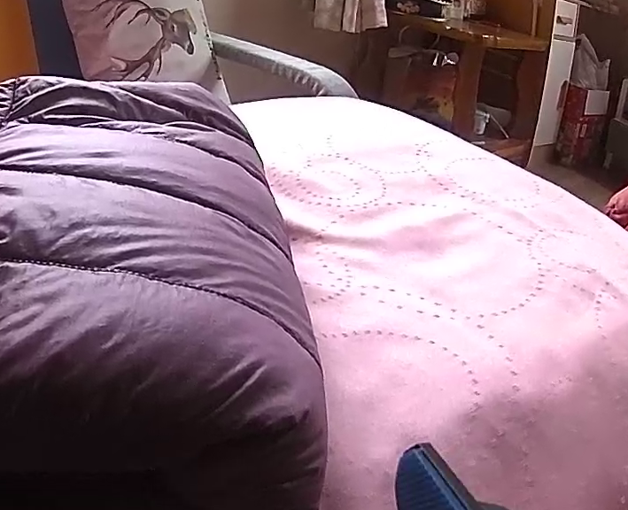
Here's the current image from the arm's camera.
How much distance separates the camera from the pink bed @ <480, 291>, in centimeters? Maybe 34.7 centimeters.
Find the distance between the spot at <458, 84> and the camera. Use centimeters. It's roughly 177.3 centimeters from the lens.
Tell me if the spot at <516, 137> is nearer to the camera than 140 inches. yes
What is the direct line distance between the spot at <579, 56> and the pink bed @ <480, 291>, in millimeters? Estimated: 2373 millimeters.
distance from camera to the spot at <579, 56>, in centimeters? I'd estimate 219.3 centimeters.
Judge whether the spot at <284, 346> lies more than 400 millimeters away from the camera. no
